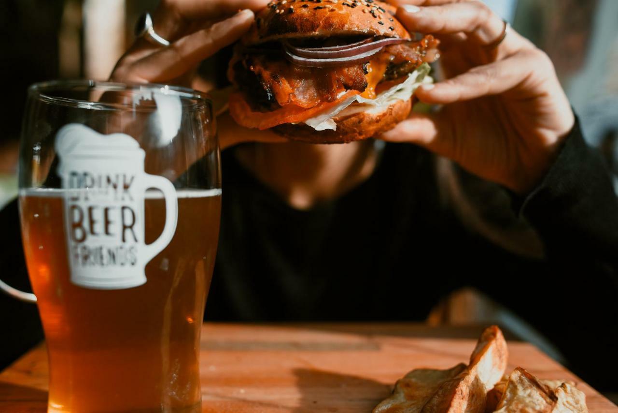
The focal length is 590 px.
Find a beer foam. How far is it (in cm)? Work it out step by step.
Pixel: (147, 195)
Opposite edges: (19, 191), (219, 193)
Size in the image = sqrt((219 - 19)^2 + (193 - 191)^2) = 200 px
Physical size: about 9.1 cm
Depth = focal length * physical size / size in the image = 590 * 9.1 / 200 = 26.8 cm
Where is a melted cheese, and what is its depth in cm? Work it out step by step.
Pixel: (375, 74)
Opposite edges: (366, 97), (384, 53)
Size in the image = sqrt((384 - 366)^2 + (97 - 53)^2) = 48 px
Physical size: about 3.0 cm
Depth = focal length * physical size / size in the image = 590 * 3.0 / 48 = 36.9 cm
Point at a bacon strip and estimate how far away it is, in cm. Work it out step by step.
Pixel: (316, 83)
Opposite edges: (231, 102), (434, 55)
Size in the image = sqrt((434 - 231)^2 + (102 - 55)^2) = 208 px
Physical size: about 12.4 cm
Depth = focal length * physical size / size in the image = 590 * 12.4 / 208 = 35.2 cm
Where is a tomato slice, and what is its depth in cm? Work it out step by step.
Pixel: (278, 114)
Opposite edges: (230, 114), (359, 93)
Size in the image = sqrt((359 - 230)^2 + (114 - 93)^2) = 131 px
Physical size: about 7.9 cm
Depth = focal length * physical size / size in the image = 590 * 7.9 / 131 = 35.6 cm
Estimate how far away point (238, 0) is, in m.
0.359
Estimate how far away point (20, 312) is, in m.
0.445
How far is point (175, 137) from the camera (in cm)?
27.2
